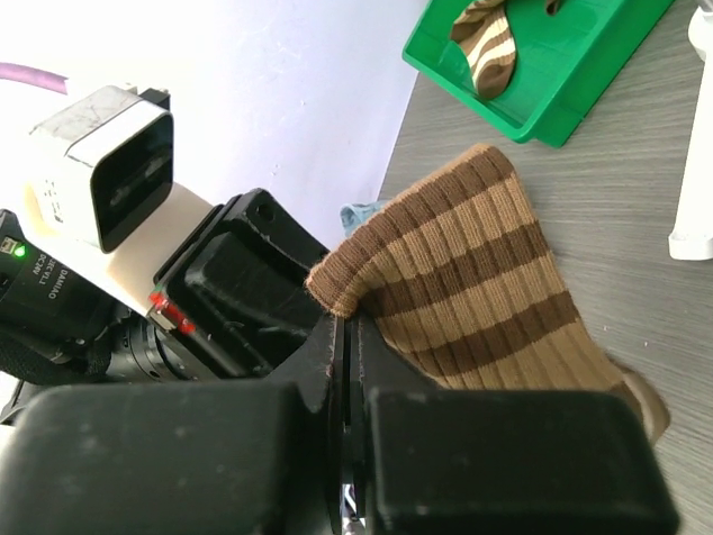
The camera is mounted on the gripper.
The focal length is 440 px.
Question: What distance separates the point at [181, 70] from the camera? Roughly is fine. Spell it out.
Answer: sixty-eight centimetres

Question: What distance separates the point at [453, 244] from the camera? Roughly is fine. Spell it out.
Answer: thirteen centimetres

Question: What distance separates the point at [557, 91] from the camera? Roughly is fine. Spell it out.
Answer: thirty-nine centimetres

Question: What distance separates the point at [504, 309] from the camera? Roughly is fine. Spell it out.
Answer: fourteen centimetres

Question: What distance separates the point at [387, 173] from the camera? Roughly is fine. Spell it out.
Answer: seventy-six centimetres

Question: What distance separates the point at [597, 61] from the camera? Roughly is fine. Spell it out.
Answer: thirty-nine centimetres

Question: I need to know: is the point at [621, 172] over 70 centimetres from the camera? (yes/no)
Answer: no

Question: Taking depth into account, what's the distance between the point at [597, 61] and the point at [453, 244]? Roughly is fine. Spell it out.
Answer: thirty-seven centimetres

